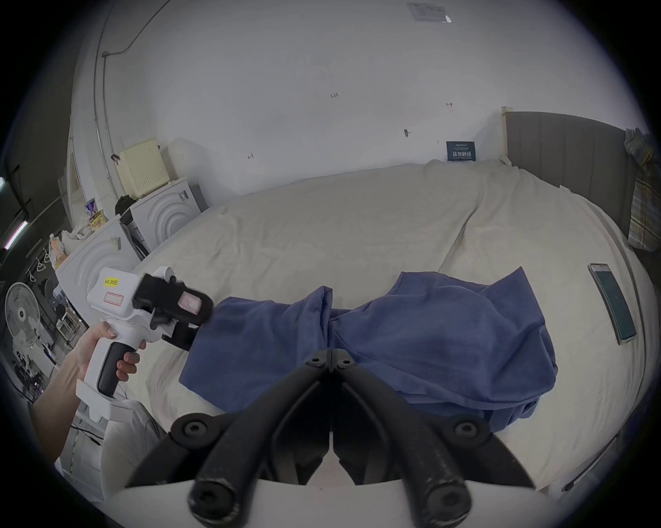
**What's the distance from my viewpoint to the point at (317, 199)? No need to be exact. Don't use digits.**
Six hundred thirty-nine millimetres

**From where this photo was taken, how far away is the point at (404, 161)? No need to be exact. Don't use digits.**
Nine hundred forty-nine millimetres

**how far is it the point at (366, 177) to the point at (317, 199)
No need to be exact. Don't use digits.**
Two hundred eighty-nine millimetres

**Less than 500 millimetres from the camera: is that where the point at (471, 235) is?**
Yes

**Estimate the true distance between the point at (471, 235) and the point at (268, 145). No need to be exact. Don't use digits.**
One thousand two hundred thirty-eight millimetres

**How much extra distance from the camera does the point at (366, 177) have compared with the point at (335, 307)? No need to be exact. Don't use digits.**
Five hundred twenty-six millimetres

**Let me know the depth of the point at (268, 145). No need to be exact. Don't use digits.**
One thousand sixty-six millimetres

